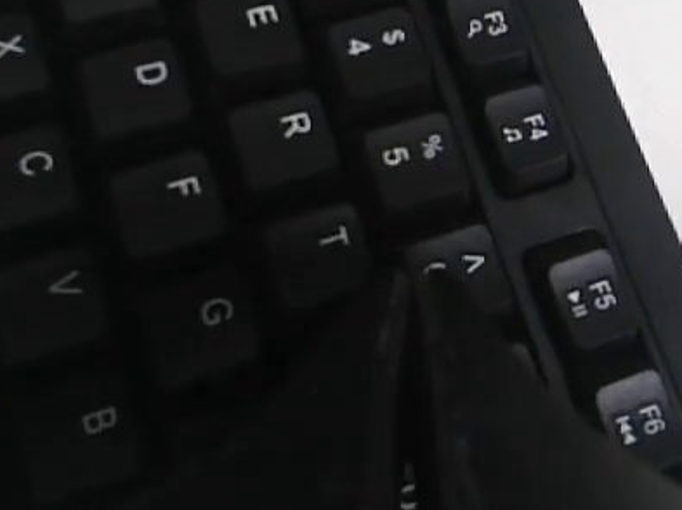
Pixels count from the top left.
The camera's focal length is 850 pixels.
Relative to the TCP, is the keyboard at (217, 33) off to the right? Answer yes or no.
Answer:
No.
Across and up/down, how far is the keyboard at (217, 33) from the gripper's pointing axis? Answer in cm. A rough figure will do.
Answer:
left 3, then up 4
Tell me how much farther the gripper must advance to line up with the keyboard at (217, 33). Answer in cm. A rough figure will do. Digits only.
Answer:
3
